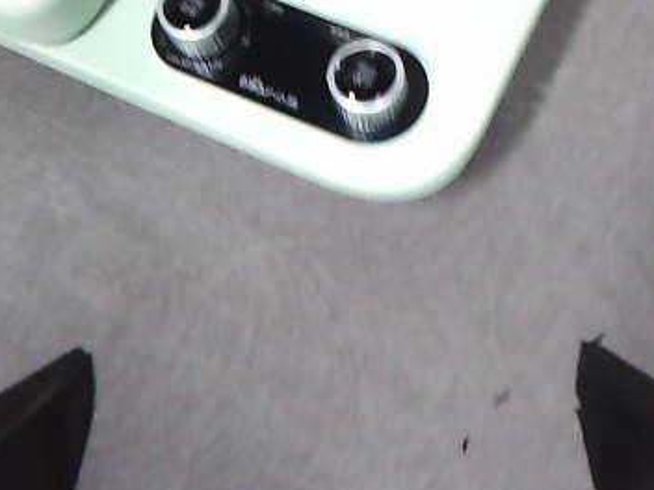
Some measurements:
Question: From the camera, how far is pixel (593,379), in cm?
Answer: About 11.5 centimetres

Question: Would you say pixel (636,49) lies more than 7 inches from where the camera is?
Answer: Yep

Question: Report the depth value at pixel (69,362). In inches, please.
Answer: About 4.7 inches

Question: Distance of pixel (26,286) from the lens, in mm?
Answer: About 423 millimetres

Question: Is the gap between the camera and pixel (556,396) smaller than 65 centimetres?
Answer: Yep

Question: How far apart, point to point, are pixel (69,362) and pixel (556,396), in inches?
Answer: About 11.7 inches

